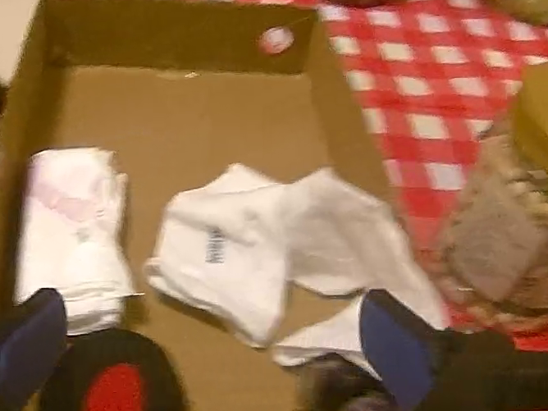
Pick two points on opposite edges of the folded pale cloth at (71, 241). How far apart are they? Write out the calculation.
Real span: about 5.4 cm
Edge pixels: (20, 241), (121, 241)
Span in the image = 121 - 20 = 101 px
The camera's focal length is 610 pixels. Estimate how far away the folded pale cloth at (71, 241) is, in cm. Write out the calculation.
Distance = focal length * real span / span in the image = 610 * 5.4 / 101 = 32.6 cm
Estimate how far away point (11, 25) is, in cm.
108.9
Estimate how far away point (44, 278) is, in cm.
28.9
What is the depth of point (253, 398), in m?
0.282
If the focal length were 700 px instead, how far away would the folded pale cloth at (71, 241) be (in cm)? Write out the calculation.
Distance = focal length * real span / span in the image = 700 * 5.4 / 101 = 37.4 cm
